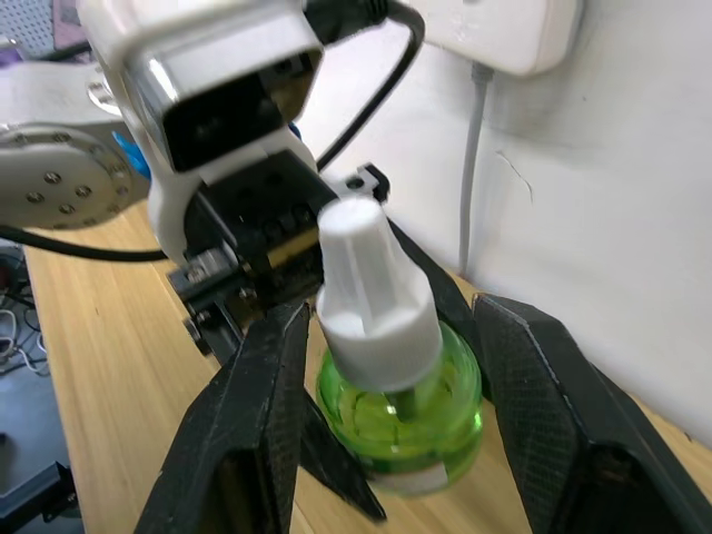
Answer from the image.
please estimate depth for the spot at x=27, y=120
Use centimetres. 15.7 centimetres.
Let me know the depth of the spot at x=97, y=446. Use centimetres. 27.3 centimetres.
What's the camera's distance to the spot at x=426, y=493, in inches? 4.1 inches.
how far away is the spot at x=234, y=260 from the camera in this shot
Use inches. 5.0 inches.
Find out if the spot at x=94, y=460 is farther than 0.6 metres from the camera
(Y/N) N.
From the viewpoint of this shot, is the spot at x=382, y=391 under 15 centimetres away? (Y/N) Y.
